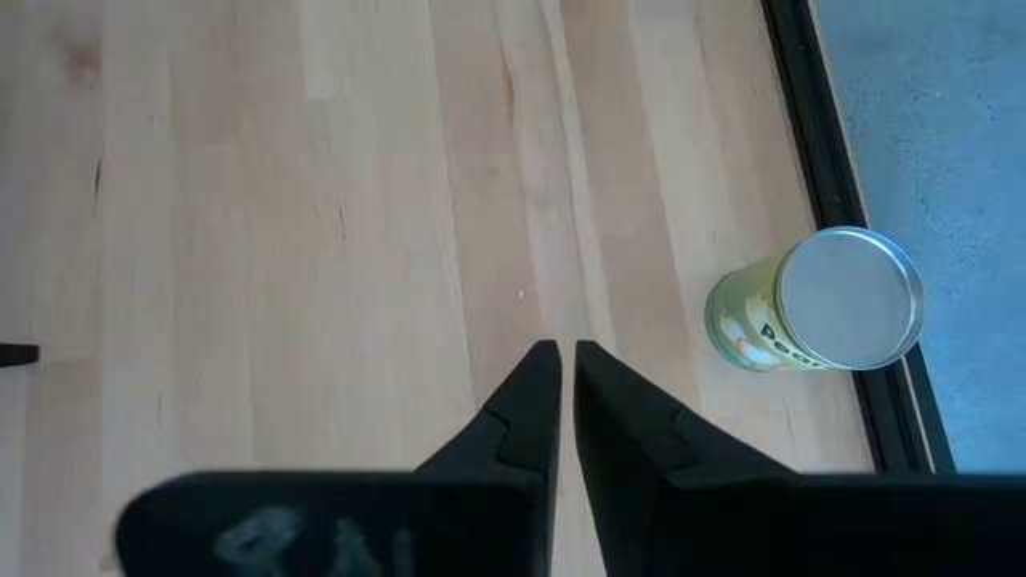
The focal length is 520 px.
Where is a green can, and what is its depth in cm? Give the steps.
Pixel: (818, 305)
Endpoints: (815, 233), (815, 369)
Span in pixels = 369 - 233 = 136 px
Real span: about 6.5 cm
Depth = focal length * real span / span in pixels = 520 * 6.5 / 136 = 24.9 cm
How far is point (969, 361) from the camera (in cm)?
113.8
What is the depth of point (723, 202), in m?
0.350
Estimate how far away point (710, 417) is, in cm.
32.6
